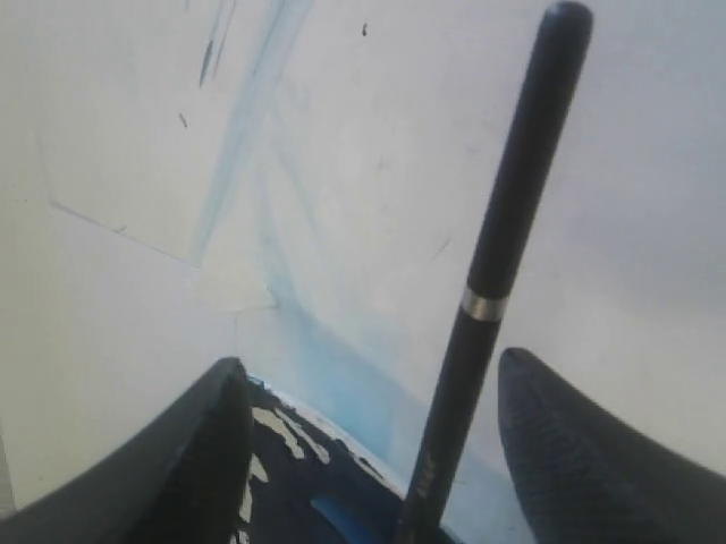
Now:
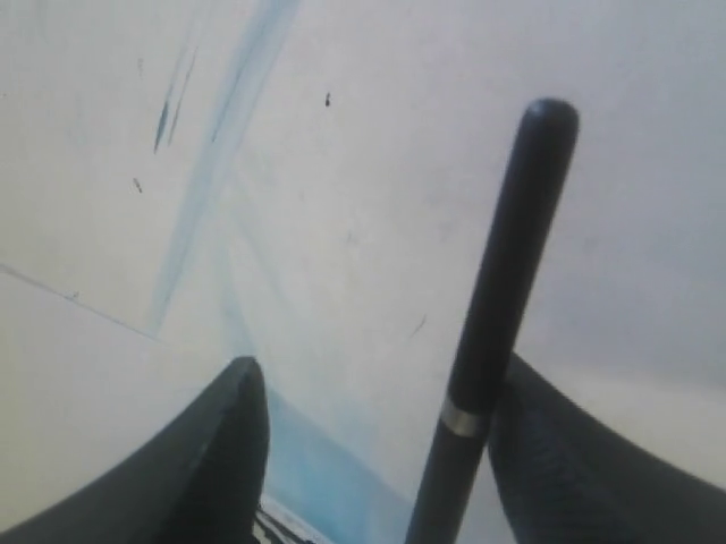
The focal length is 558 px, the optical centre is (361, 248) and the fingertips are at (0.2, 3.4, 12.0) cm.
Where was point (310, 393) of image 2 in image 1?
[339, 313]
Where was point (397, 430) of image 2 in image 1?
[418, 342]
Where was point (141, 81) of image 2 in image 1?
[187, 19]
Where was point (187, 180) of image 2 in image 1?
[230, 113]
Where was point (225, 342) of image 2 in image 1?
[262, 269]
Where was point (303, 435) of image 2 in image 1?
[332, 351]
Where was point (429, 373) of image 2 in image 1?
[450, 289]
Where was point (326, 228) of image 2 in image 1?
[359, 154]
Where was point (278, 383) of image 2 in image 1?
[310, 306]
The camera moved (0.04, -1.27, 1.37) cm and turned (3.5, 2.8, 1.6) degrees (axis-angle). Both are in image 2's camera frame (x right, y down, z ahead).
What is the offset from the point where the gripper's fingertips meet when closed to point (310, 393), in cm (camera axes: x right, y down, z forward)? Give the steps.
Match in image 1: (339, 313)
Lens distortion: small
Without the rotation = (339, 313) rotated by (-3.5, -2.8, -1.6) degrees = (314, 349)
Shift in y = 349 - 393 = -44 px
Pixels from centre = 349 - 248 = 101 px
Depth = (focal length * move down - pixels from centre * move ahead) / shift = (558 * (-1.27) - 101 * 1.37) / (-44) = (-708.66 - 138.37) / (-44) = -847.03 / (-44) = 19.3 cm
Right of the camera = (x - centre x) * depth / focal length = (310 - 361) * 19.3 / 558 = -1.8 cm
Down from the camera = (y - centre y) * depth / focal length = (393 - 248) * 19.3 / 558 = 5.0 cm
From the fingertips = (right, down, depth) - fingertips = (-1.8, 5.0, 19.3) - (0.2, 3.4, 12.0) = (-2.0, 1.6, 7.3) cm
Would closing now pinch that exact spot? no
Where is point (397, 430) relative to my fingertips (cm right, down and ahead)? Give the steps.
Match in image 1: (418, 342)
Lens distortion: small
Without the rotation = (418, 342) rotated by (-3.5, -2.8, -1.6) degrees = (394, 376)
Shift in y = 376 - 430 = -54 px
Pixels from centre = 376 - 248 = 128 px
Depth = (focal length * move down - pixels from centre * move ahead) / shift = (558 * (-1.27) - 128 * 1.37) / (-54) = (-708.66 - 175.36) / (-54) = -884.02 / (-54) = 16.4 cm
Right of the camera = (x - centre x) * depth / focal length = (397 - 361) * 16.4 / 558 = 1.1 cm
Down from the camera = (y - centre y) * depth / focal length = (430 - 248) * 16.4 / 558 = 5.3 cm
From the fingertips = (right, down, depth) - fingertips = (1.1, 5.3, 16.4) - (0.2, 3.4, 12.0) = (0.9, 1.9, 4.4) cm
Would closing now pinch that exact spot? no
